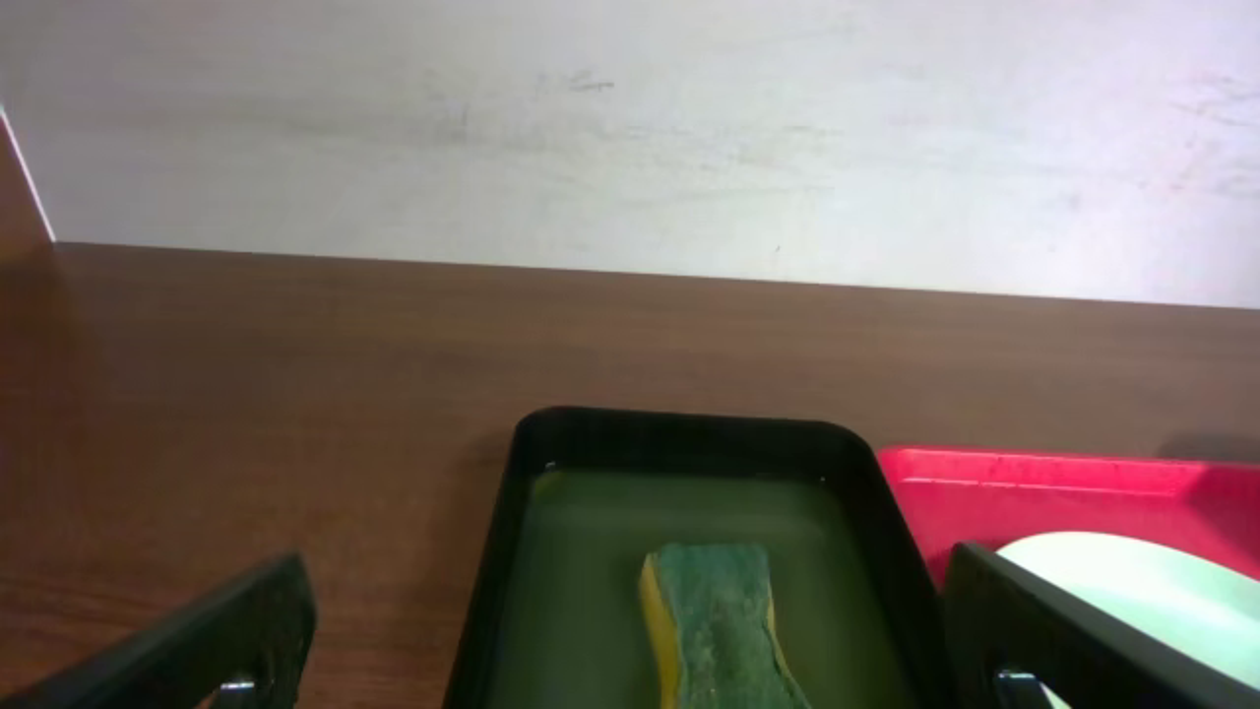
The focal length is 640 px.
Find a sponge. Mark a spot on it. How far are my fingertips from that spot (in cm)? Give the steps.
Where the fingertips would meet: at (624, 581), depth ≈ 9.5 cm
Sponge: at (705, 599), depth ≈ 26.2 cm
Ahead = object depth − fingertip depth = 26.2 − 9.5 = 16.7 cm
Right of the fingertips ≈ 3.2 cm
Down from the fingertips ≈ 6.6 cm
Distance = √(ahead² + right² + down²) = √(16.7² + 3.2² + 6.6²) = 18.2 cm
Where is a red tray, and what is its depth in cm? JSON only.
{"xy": [977, 495], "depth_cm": 36.9}
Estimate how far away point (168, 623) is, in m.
0.07
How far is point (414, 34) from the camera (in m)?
0.51
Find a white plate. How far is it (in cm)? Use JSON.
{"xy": [1174, 593], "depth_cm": 30.5}
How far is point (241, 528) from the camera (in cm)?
31.7
